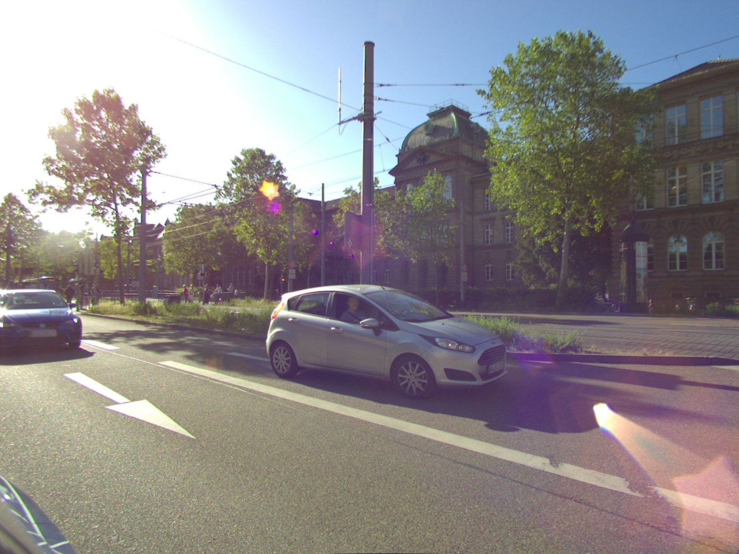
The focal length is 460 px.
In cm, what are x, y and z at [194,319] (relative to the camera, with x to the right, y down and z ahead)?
(-712, 170, 1911)

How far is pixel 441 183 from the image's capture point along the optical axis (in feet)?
117

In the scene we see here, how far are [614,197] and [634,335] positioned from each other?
1665 cm

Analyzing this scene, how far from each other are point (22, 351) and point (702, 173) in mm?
39641

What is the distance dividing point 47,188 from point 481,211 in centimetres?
4960

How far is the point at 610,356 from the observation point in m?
8.00

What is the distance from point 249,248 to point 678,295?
138 feet

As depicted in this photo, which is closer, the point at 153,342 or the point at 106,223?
the point at 153,342

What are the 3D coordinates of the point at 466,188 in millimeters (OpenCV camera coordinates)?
(13367, -11733, 62537)

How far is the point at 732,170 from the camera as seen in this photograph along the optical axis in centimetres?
3079

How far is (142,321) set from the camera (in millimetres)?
20530

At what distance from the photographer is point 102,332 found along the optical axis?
54.5ft

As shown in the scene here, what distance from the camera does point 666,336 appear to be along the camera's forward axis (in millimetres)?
11983

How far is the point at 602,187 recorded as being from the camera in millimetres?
28808

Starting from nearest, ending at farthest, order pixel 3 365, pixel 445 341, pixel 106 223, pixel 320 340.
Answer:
1. pixel 445 341
2. pixel 320 340
3. pixel 3 365
4. pixel 106 223

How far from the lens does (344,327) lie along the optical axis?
259 inches

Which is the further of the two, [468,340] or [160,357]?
[160,357]

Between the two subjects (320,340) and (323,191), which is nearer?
(320,340)

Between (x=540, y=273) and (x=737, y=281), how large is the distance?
547 inches

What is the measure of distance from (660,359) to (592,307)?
71.5 ft

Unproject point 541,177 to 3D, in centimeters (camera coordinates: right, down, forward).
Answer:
(1077, -607, 2837)

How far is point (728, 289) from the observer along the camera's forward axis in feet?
101

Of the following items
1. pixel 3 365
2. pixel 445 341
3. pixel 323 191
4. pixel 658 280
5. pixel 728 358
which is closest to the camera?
pixel 445 341
